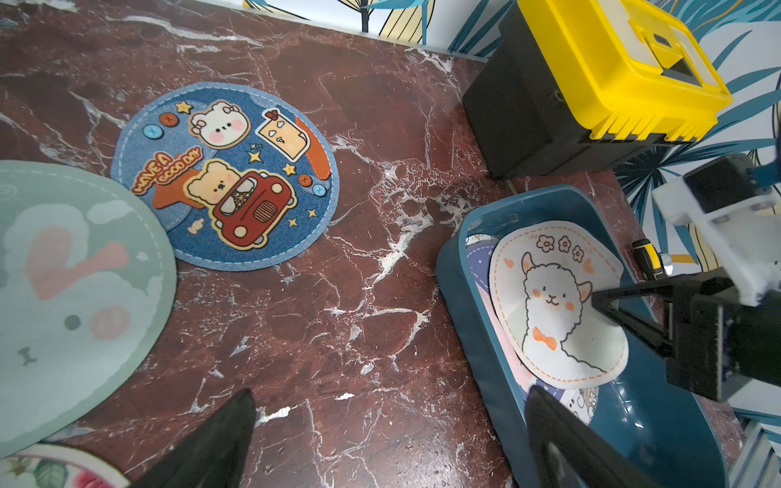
### depth check: the denim-blue coaster @ (223, 158) vs the dark teal storage box @ (649, 417), which is farther
The dark teal storage box.

### Tell me how wide the denim-blue coaster @ (223, 158) is. Give it in mm.
Approx. 168 mm.

